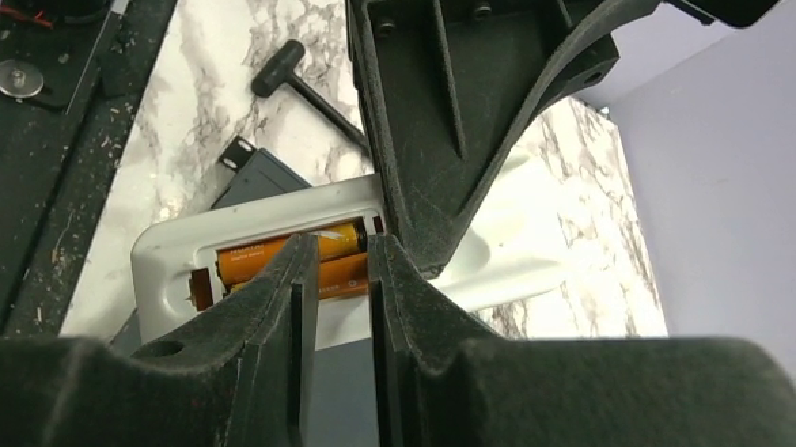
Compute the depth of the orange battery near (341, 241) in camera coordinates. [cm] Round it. 16 centimetres.
